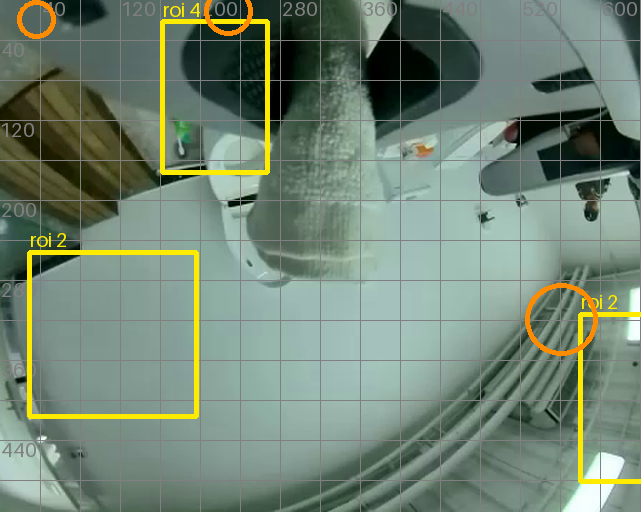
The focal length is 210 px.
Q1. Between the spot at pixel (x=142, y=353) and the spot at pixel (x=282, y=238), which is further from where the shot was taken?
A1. spot at pixel (x=142, y=353)

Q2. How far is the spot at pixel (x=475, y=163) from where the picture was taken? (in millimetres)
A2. 2147

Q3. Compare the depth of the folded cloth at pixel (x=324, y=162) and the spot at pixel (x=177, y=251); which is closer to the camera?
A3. folded cloth at pixel (x=324, y=162)

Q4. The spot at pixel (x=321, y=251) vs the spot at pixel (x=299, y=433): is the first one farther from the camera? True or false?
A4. False

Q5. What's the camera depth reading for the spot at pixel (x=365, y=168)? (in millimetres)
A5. 73

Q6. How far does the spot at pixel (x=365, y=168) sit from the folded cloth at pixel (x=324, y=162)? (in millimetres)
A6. 16

